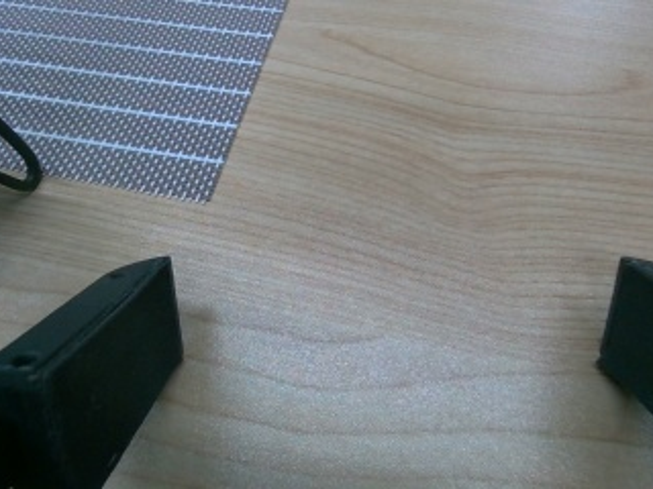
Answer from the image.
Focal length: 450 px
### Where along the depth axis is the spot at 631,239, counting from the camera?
10.6 centimeters.

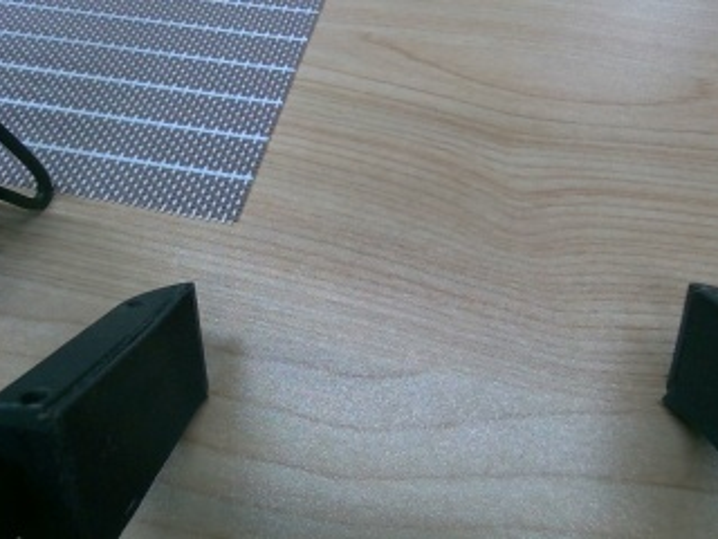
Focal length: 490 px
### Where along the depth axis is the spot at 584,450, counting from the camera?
9.0 centimeters.

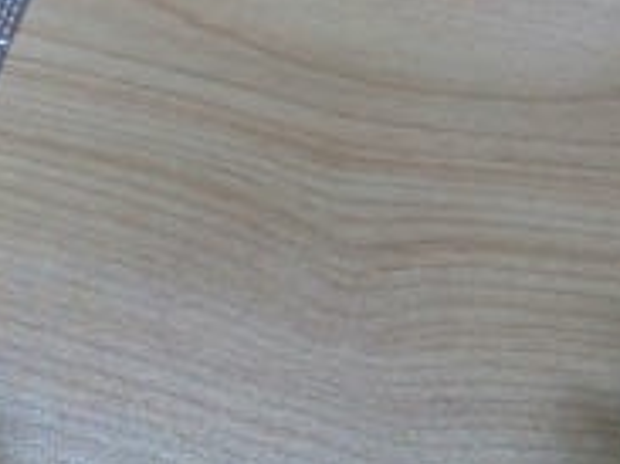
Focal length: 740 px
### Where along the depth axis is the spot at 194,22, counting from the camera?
13.5 centimeters.

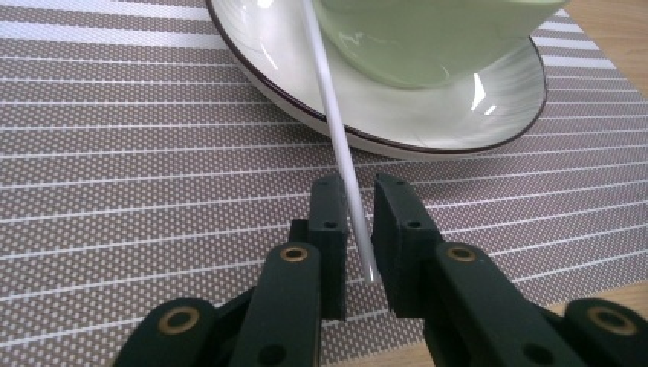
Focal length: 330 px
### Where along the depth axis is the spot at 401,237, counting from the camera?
7.6 centimeters.

